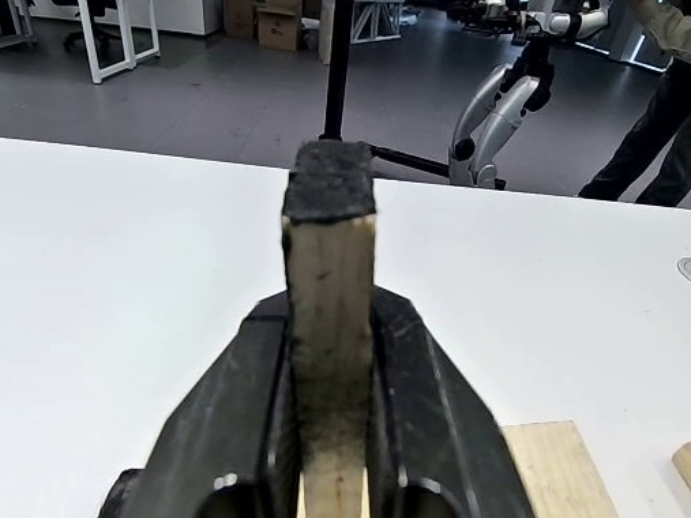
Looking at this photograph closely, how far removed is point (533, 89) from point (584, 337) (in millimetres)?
1468

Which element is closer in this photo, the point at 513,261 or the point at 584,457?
the point at 584,457

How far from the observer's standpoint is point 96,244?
0.29 meters

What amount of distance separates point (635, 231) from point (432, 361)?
0.43 metres

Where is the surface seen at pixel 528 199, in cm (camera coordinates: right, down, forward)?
(19.1, -6.2, 43.5)

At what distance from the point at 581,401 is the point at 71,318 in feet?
0.95

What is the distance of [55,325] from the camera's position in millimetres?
230

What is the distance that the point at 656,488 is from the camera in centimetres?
18.5

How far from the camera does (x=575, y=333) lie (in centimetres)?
27.0

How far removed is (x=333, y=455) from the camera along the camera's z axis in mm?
73

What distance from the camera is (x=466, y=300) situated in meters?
0.29

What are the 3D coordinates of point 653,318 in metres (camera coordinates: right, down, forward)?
(0.220, 0.043, 0.293)

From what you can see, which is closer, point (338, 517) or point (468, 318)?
point (338, 517)

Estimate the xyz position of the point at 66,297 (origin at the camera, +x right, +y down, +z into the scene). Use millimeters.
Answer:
(-168, 24, 249)

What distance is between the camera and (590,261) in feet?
1.14

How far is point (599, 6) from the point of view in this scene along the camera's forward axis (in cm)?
132.9

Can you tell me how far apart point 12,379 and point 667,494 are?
31.3 centimetres

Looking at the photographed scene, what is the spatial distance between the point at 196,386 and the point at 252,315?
0.02 m

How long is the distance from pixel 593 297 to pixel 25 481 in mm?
348

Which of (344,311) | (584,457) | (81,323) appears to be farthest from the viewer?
(81,323)

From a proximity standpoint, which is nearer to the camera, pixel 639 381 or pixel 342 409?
pixel 342 409

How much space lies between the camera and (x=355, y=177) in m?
0.06

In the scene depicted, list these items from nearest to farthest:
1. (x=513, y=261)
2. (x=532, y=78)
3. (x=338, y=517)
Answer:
(x=338, y=517) < (x=513, y=261) < (x=532, y=78)
